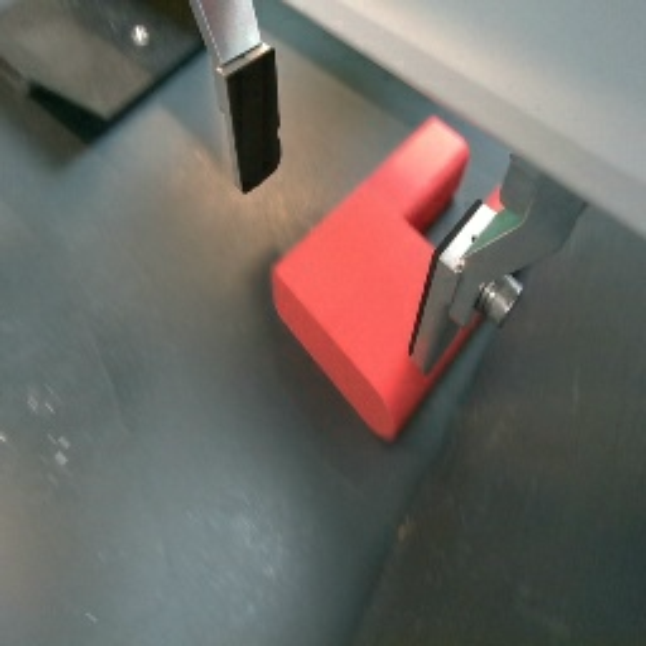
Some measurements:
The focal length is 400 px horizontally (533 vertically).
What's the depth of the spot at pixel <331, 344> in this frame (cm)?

13.7 centimetres.

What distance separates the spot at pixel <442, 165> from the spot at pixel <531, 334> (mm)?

67 millimetres.

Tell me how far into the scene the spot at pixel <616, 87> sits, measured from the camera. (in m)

0.054 metres.

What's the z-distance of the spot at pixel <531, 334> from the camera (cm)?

14.1 centimetres.

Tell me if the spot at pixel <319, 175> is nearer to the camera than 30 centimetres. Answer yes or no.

Yes.

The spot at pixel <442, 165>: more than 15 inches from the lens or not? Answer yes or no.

No.

